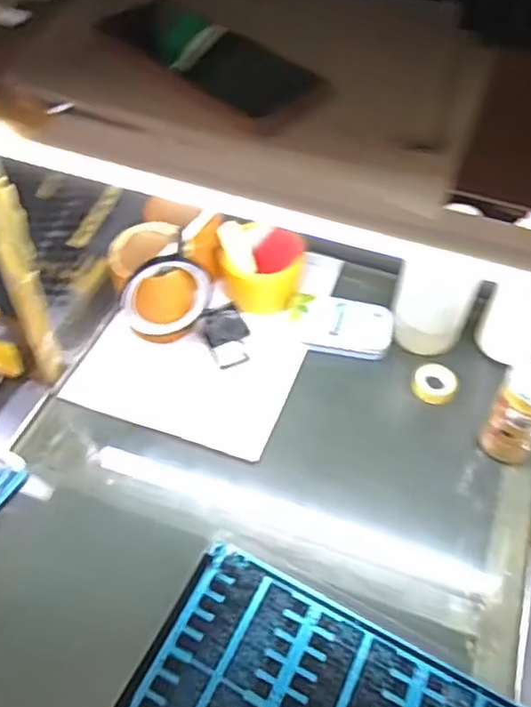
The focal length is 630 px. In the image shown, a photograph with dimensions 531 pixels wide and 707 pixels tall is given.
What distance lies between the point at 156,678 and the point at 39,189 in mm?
627

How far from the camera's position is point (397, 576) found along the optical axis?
0.549 metres

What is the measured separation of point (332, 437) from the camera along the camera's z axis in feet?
2.136

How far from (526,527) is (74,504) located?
1.351 ft

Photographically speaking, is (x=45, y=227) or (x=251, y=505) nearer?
(x=251, y=505)

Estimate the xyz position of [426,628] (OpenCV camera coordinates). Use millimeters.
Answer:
(131, 224, 520)

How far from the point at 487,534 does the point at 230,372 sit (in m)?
0.295

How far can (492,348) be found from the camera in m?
0.687

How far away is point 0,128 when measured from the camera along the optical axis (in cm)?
44.4

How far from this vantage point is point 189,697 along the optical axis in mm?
477

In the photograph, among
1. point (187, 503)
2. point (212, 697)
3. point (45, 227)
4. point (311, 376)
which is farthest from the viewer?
point (45, 227)

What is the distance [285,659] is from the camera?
0.495 meters

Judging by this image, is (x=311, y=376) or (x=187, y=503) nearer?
(x=187, y=503)

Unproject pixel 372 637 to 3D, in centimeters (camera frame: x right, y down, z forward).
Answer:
(8.5, 22.6, 50.8)

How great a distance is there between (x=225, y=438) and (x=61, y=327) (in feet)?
0.775

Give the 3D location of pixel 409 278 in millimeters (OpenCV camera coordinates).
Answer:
(150, -78, 647)

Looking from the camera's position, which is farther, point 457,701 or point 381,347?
point 381,347

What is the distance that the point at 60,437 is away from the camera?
621 mm

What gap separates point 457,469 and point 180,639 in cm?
31.1

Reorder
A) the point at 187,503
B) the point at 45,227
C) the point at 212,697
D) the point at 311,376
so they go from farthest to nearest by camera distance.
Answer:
the point at 45,227, the point at 311,376, the point at 187,503, the point at 212,697

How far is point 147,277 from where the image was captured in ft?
1.996

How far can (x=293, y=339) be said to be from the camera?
683 millimetres

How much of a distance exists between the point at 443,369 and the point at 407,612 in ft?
0.821
